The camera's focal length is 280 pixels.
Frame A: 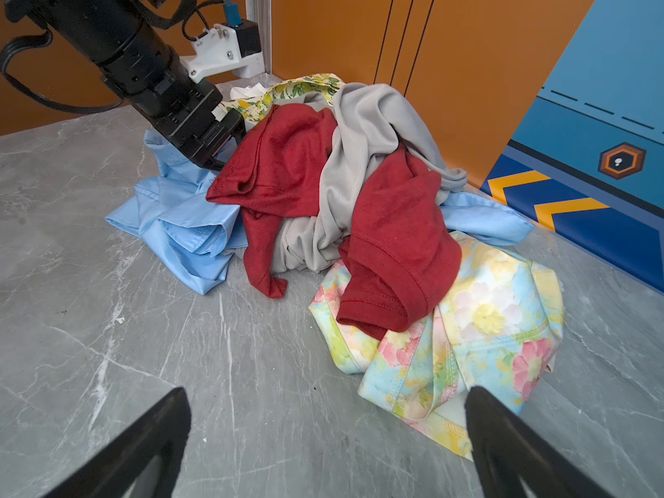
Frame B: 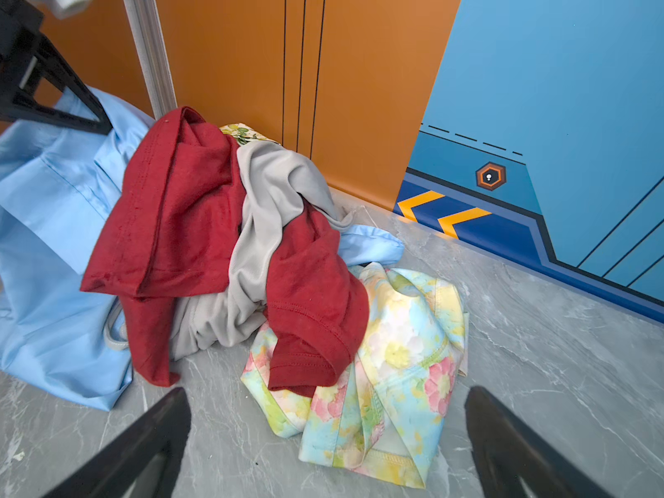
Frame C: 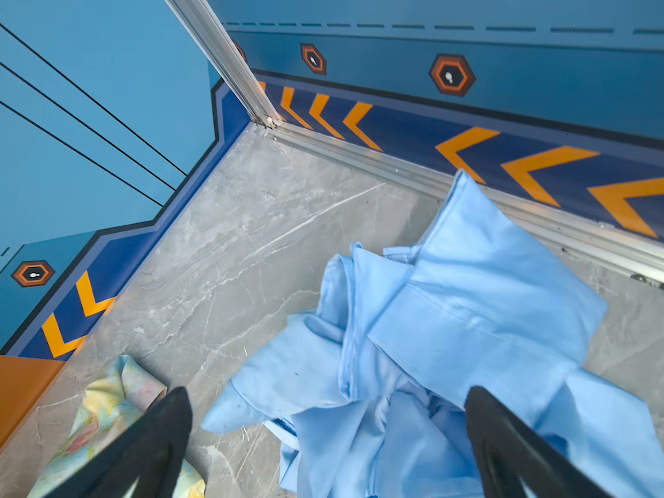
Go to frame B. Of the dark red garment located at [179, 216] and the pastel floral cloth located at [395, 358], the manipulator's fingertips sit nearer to the pastel floral cloth.
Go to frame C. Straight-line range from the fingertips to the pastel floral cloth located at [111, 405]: 37.4 cm.
